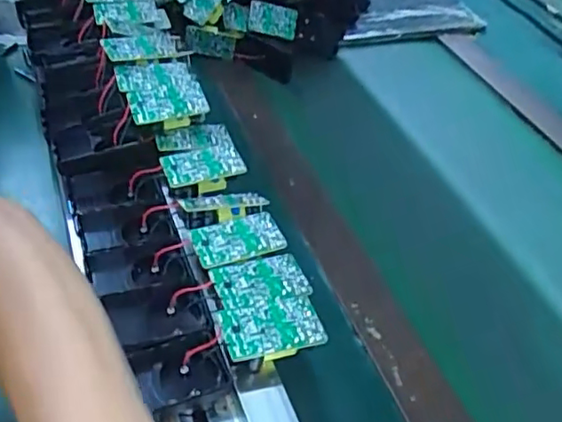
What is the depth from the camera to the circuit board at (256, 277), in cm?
41.2
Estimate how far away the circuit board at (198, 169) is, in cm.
49.4
